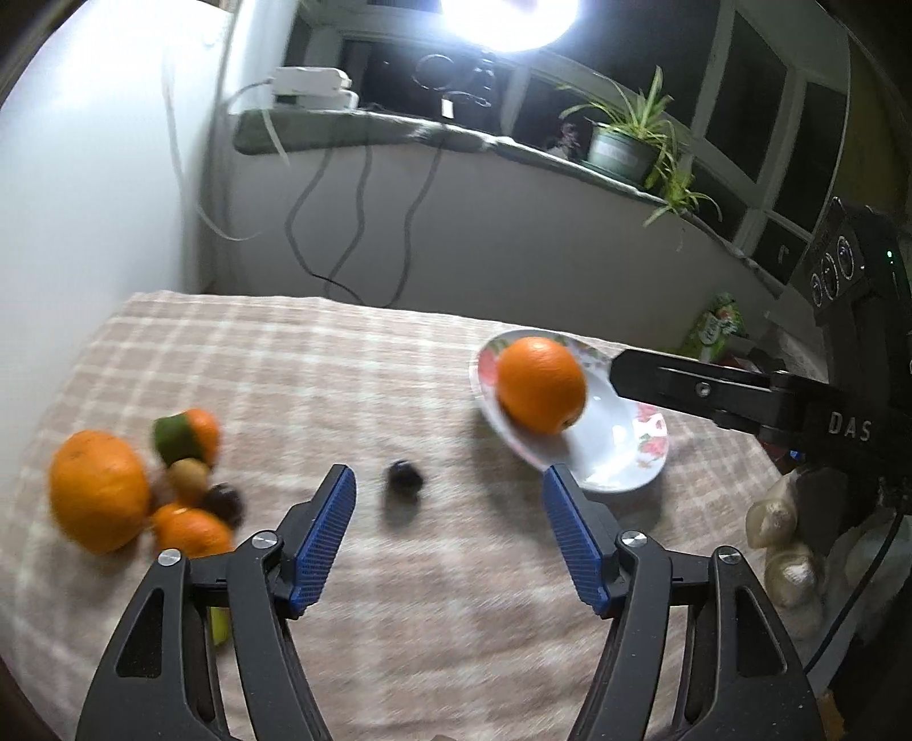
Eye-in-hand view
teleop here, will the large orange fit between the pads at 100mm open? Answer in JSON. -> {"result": true}
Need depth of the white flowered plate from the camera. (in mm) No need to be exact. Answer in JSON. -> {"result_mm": 250}
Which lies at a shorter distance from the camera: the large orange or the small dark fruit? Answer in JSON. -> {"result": "small dark fruit"}
